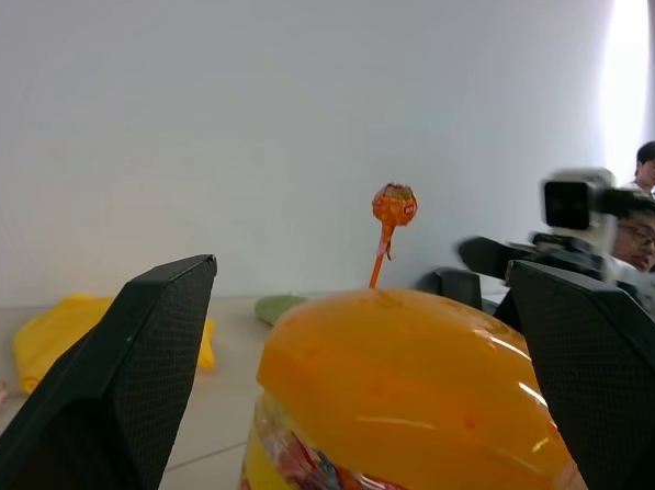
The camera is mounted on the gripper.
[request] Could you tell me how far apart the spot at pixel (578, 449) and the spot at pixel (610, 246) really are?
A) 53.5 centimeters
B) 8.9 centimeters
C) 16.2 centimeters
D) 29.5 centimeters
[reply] D
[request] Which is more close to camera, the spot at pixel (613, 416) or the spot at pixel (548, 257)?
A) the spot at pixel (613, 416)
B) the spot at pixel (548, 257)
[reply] A
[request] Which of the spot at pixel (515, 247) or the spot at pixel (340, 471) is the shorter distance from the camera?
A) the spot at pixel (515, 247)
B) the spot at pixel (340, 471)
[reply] B
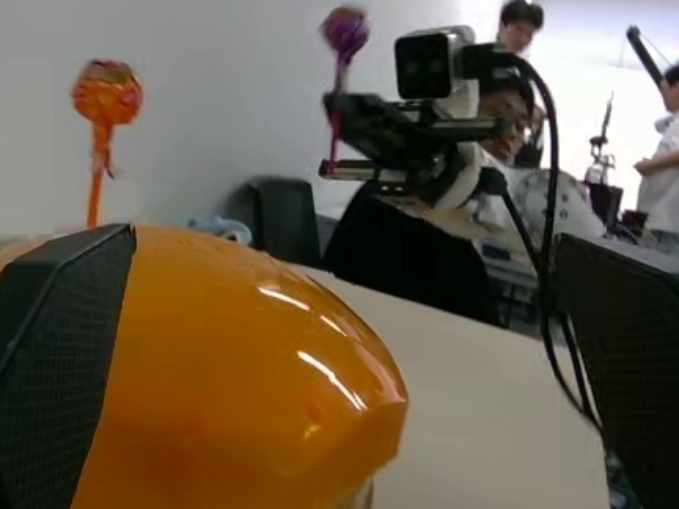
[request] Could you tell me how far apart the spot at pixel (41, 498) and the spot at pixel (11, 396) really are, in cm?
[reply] 1.5 centimeters
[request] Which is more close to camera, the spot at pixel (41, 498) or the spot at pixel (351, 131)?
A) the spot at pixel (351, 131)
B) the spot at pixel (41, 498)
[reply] B
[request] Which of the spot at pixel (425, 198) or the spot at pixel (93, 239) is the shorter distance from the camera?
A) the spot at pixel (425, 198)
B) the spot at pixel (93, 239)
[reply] B
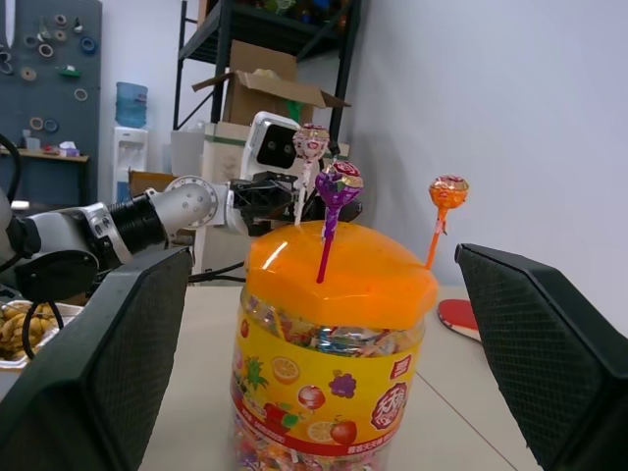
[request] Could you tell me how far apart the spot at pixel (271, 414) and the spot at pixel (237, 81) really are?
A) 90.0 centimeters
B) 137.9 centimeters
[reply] A
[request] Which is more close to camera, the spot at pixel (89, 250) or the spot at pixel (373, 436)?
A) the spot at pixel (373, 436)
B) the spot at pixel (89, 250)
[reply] A
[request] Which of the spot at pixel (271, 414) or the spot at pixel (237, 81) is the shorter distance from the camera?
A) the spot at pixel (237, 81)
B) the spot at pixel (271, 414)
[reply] B
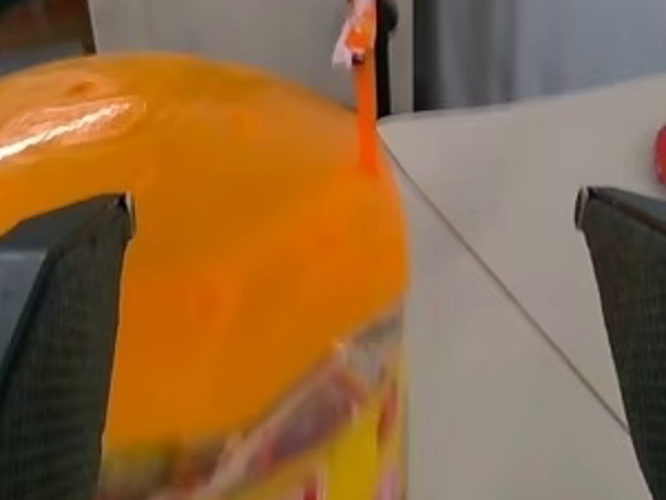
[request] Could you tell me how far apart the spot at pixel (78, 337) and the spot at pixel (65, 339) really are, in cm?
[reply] 0.4 centimeters
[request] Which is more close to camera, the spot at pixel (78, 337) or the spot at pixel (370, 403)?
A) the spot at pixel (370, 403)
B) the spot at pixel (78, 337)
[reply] B
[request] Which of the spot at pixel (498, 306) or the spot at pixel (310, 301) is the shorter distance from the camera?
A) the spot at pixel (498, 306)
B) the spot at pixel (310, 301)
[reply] B
